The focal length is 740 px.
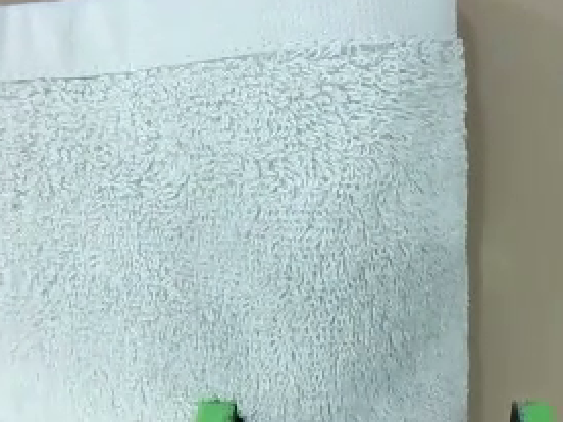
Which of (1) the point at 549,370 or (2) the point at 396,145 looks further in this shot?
(1) the point at 549,370

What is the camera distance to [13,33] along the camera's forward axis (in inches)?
6.06

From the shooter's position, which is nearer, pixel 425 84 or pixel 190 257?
pixel 425 84

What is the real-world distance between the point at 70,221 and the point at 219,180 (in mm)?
37

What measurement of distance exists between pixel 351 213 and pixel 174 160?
0.122ft

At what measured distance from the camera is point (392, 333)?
0.145 m

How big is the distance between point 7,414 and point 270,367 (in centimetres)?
7.4

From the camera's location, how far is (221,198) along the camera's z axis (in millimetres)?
146

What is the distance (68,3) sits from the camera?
0.490 feet

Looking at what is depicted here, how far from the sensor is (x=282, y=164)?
140mm

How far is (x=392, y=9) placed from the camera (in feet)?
0.420

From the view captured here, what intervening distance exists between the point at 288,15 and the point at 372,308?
59 millimetres

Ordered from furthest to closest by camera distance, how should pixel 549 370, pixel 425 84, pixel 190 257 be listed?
pixel 549 370 > pixel 190 257 > pixel 425 84

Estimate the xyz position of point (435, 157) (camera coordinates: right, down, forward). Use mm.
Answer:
(28, -10, 136)

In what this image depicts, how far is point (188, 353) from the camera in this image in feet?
0.510

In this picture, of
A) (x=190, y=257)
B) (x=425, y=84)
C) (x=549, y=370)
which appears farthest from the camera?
(x=549, y=370)

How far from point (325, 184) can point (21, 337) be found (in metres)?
0.084

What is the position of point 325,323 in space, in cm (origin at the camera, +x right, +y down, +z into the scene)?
(0.9, 2.2, 14.6)

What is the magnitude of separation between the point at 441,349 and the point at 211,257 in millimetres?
50

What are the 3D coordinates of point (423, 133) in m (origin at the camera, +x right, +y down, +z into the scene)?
(0.026, -0.014, 0.134)

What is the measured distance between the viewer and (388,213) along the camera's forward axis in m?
0.139

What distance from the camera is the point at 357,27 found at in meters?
0.130

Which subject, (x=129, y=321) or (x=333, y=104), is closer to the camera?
(x=333, y=104)
